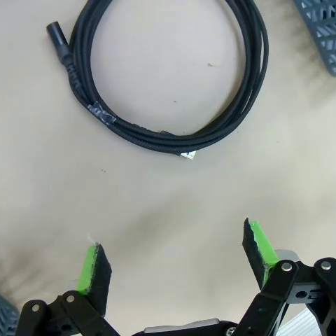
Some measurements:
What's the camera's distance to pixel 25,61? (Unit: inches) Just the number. 6.8
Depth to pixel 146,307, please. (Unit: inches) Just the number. 10.6
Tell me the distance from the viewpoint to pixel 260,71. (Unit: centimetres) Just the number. 20.3
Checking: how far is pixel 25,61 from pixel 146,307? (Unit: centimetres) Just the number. 28.4
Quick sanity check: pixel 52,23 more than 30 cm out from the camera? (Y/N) N
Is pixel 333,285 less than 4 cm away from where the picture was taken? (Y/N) N
